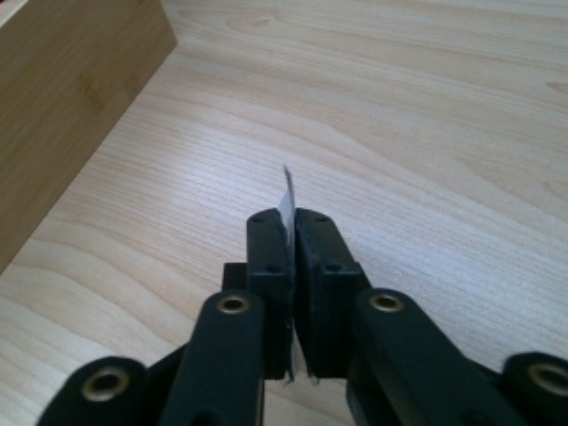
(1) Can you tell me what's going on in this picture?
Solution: A black gripper with its jaws closed is pinching a thin, pale, sheet-like piece above a light wood-grain surface. Part of a wooden object with a straight edge shows in the upper left corner. The rest of the surface in view is clear.
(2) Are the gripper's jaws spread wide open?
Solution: No, the jaws are closed together.
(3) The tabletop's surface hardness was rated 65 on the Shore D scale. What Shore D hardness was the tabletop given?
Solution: The tabletop was rated 65 on the Shore D scale.
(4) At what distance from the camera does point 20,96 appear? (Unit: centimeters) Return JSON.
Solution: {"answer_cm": 16}
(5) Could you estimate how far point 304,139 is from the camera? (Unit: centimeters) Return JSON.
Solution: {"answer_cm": 19}
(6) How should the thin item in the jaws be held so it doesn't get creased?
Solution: Gently, with light pressure.
